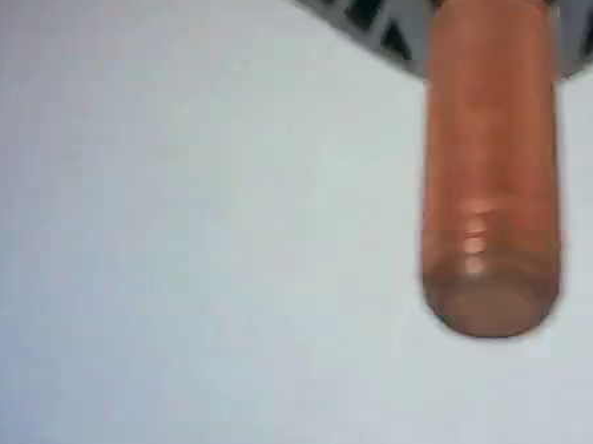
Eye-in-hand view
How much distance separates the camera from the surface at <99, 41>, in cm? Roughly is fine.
18cm.
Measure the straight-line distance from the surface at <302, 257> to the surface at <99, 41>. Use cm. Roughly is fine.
10cm.
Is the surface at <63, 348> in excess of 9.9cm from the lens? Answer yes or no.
Yes.
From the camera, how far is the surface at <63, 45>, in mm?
183mm.
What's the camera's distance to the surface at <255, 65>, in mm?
186mm.
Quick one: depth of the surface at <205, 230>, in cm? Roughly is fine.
22cm.
